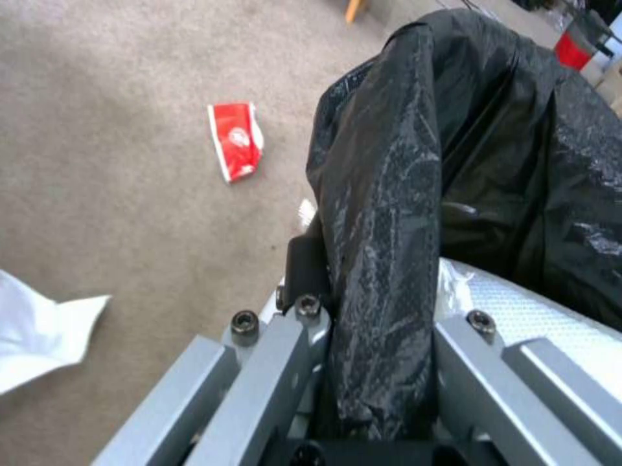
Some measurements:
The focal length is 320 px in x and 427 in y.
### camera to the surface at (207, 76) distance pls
About 0.773 m.

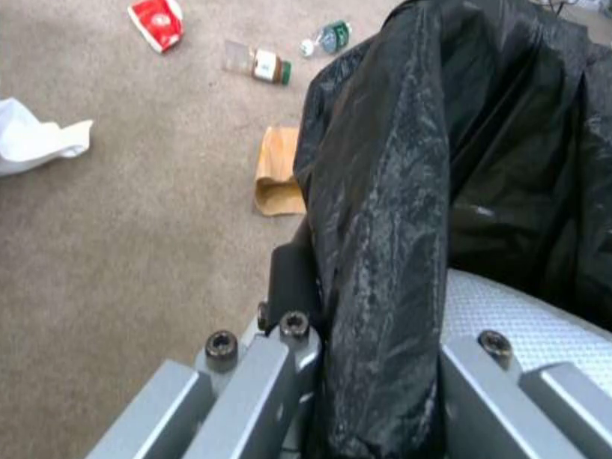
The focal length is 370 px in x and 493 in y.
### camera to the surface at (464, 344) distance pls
About 0.090 m.

